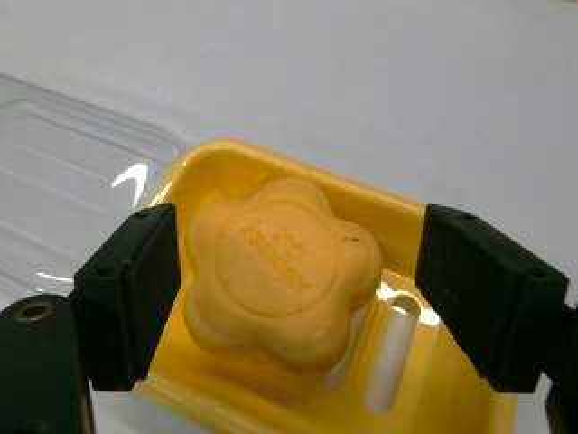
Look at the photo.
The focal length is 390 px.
<question>Estimate the camera's range to the yellow soap dish. I need it in millimeters.</question>
<answer>153 millimeters from the camera.</answer>
<question>gripper aperture needed for the flower-shaped orange soap? I need it in millimeters.</question>
<answer>Best guess: 59 millimeters.</answer>
